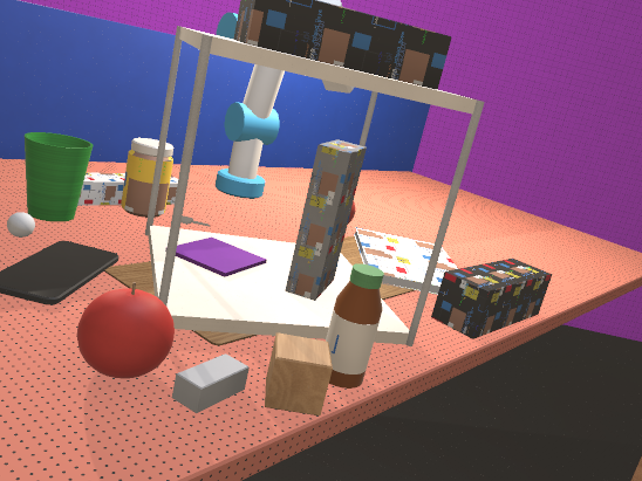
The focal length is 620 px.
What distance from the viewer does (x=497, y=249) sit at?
1263 millimetres

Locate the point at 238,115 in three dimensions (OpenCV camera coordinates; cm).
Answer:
(-15.3, -23.3, 115.9)

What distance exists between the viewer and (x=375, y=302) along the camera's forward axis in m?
0.571

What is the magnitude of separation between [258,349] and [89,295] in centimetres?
18.8

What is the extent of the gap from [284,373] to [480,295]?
0.338 metres

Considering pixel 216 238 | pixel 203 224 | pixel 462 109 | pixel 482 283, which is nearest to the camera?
pixel 462 109

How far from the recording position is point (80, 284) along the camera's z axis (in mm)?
660

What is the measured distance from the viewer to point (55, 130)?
3.691ft

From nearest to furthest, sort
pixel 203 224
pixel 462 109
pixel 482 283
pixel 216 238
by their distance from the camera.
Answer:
pixel 462 109 → pixel 482 283 → pixel 216 238 → pixel 203 224

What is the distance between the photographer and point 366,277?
1.847 ft

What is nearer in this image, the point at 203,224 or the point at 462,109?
the point at 462,109

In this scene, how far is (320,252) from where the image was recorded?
0.717 metres

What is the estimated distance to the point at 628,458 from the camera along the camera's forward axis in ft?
8.061

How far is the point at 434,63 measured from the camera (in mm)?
649

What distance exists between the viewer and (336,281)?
814 mm

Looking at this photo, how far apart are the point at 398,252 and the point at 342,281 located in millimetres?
227

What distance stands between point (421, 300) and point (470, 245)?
0.594 m

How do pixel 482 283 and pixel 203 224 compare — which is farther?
pixel 203 224

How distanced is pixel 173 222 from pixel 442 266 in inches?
21.16

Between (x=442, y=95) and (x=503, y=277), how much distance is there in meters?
0.310

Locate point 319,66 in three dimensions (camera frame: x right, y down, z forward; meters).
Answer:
(-0.001, -0.161, 0.572)

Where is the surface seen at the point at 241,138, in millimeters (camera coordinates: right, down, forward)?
(-147, -190, 1165)
